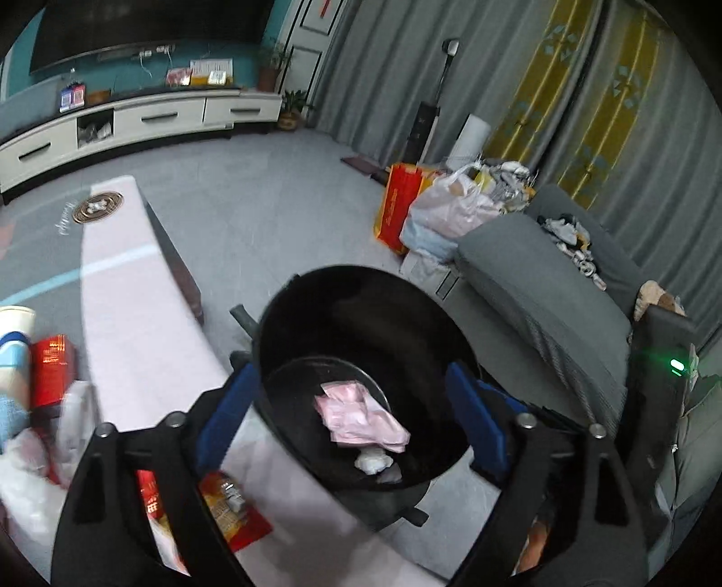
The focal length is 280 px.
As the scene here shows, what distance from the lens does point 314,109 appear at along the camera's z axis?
209.4 cm

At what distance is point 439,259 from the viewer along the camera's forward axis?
0.932 metres

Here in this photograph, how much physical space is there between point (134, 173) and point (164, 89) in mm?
612

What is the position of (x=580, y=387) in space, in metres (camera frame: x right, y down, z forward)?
(0.519, 0.217, 0.436)

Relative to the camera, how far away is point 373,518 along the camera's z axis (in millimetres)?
259

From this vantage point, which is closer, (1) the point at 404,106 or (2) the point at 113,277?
(2) the point at 113,277

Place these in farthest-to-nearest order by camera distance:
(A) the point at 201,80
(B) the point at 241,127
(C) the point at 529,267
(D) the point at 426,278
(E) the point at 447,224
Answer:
(B) the point at 241,127 → (A) the point at 201,80 → (D) the point at 426,278 → (E) the point at 447,224 → (C) the point at 529,267

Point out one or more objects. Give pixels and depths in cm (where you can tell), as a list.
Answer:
- white crumpled wad (372, 462): 28.7 cm
- grey sofa (542, 289): 53.5 cm
- pink wrapper (361, 418)
- black round trash bin (316, 316): 31.7 cm
- TV cabinet (149, 120): 105.6 cm
- low table (131, 289): 19.8 cm

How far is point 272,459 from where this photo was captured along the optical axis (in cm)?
15.4

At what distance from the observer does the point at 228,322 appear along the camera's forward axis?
2.274 feet

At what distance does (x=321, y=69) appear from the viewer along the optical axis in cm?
187.0

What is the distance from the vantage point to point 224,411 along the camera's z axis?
79 mm

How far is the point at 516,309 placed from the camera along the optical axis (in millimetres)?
536

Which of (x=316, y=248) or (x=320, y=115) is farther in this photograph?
(x=320, y=115)

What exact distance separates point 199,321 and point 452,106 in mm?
1859

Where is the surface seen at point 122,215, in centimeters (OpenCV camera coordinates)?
(-28.7, -9.5, 25.3)

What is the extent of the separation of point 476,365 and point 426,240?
0.726 metres

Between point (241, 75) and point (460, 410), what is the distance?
2310 mm
